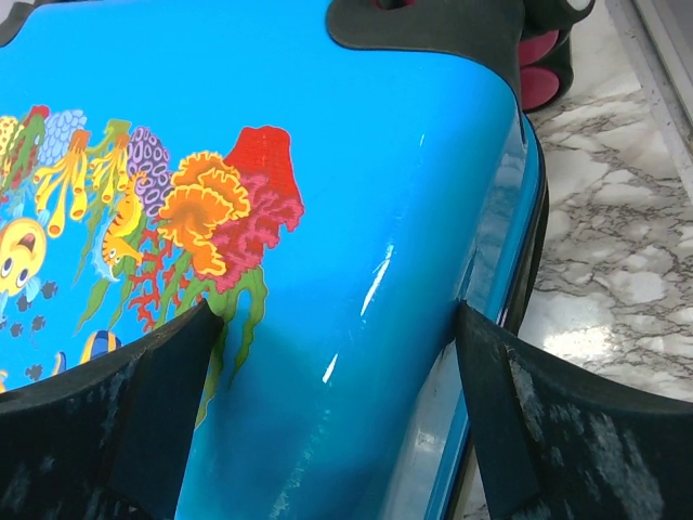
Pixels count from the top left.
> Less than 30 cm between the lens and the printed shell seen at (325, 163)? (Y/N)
Y
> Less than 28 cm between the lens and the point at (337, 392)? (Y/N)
Y
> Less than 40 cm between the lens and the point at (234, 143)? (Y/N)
Y
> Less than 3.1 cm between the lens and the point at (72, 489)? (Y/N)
N
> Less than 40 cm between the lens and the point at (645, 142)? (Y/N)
Y
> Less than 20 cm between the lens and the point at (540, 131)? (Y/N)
N
